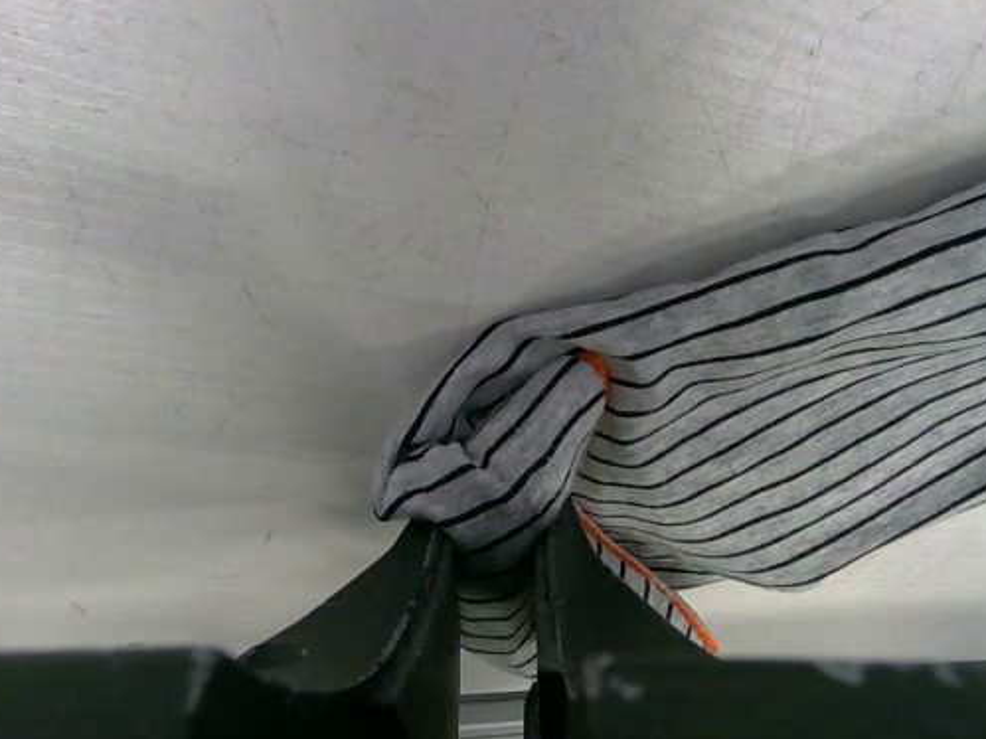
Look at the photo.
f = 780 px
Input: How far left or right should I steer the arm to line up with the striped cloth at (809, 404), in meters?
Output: 0.056 m to the right.
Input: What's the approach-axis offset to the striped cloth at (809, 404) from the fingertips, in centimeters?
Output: ~1.3 cm.
